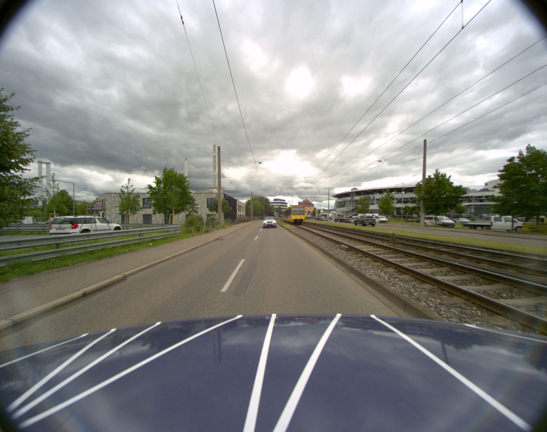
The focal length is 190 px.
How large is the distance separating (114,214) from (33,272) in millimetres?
50125

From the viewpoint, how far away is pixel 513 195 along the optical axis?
17.0 m

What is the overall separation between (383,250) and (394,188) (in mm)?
81578

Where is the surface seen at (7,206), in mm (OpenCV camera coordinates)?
(-7963, -343, 5723)

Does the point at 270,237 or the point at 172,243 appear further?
the point at 270,237

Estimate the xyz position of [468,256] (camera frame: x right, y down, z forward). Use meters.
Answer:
(7.88, 1.57, 7.82)

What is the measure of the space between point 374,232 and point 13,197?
20993 millimetres

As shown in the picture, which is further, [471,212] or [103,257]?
[471,212]

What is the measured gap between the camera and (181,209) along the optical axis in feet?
86.1

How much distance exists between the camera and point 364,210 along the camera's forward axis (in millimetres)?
53612

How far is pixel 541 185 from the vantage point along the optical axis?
1723cm

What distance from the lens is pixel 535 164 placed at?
51.3ft

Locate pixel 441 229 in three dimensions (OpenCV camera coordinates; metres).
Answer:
(20.76, 1.45, 23.89)

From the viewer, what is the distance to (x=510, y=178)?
57.0ft

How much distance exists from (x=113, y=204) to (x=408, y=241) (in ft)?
186

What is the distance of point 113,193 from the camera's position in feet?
147

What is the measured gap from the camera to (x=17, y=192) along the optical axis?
632 cm

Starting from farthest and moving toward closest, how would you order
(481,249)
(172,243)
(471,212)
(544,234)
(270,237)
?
(471,212)
(544,234)
(270,237)
(172,243)
(481,249)

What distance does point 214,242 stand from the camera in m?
13.4

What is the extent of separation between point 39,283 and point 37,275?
66cm

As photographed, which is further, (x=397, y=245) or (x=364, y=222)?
(x=364, y=222)

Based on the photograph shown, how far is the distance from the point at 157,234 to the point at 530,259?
18181mm

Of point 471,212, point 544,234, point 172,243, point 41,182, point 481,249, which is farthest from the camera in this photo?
point 471,212
